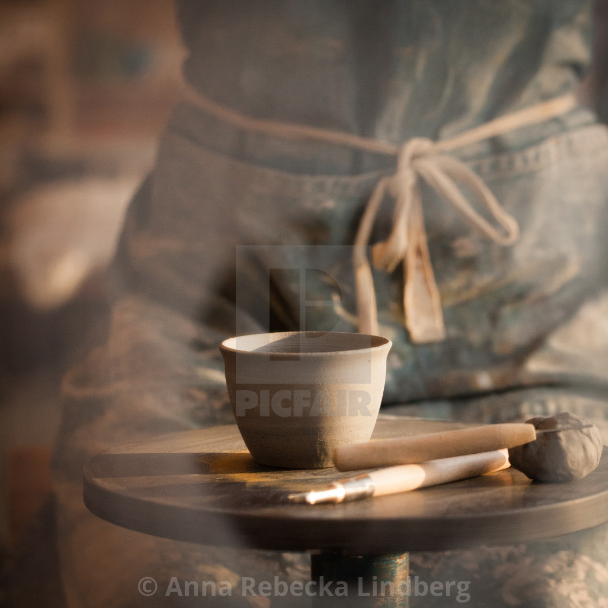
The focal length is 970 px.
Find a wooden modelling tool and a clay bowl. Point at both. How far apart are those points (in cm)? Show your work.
Wooden modelling tool: at (439, 445), depth: about 51.3 cm
Clay bowl: at (304, 393), depth: about 53.1 cm
Gap in the image plane: about 7.6 cm
Depth gap = 53.1 - 51.3 = 1.8 cm
Distance = sqrt(gap in the image plane^2 + depth gap^2) = sqrt(7.6^2 + 1.8^2) = 7.8 cm
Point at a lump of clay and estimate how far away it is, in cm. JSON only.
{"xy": [558, 450], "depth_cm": 50.8}
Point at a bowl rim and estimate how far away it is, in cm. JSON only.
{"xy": [304, 354], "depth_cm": 52.7}
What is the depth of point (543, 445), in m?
0.512
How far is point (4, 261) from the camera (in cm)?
65.3
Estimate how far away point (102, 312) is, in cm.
79.0
